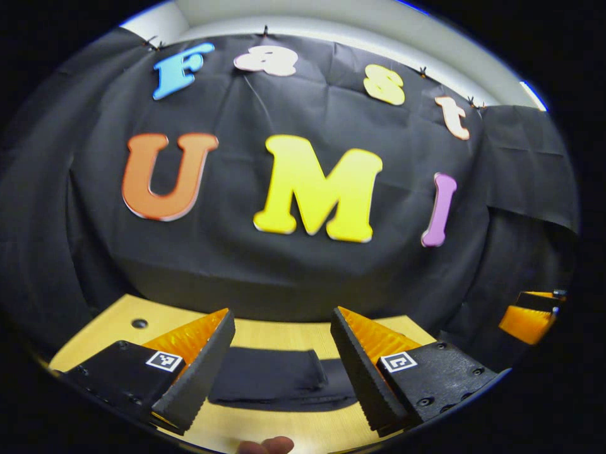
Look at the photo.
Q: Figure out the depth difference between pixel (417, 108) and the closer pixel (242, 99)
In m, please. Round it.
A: about 0.08 meters
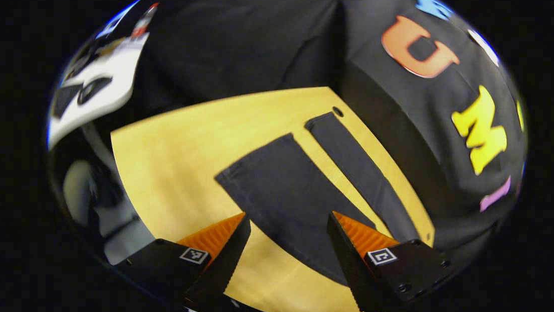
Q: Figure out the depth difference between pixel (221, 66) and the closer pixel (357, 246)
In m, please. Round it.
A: about 0.46 meters
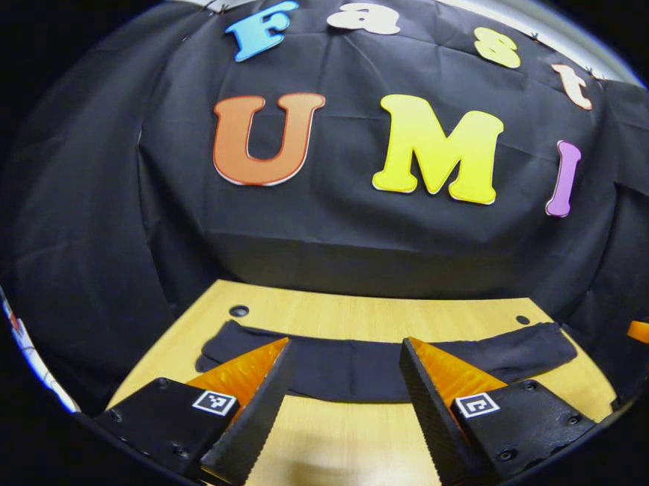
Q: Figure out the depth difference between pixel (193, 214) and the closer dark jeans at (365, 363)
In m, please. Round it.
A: about 0.23 meters
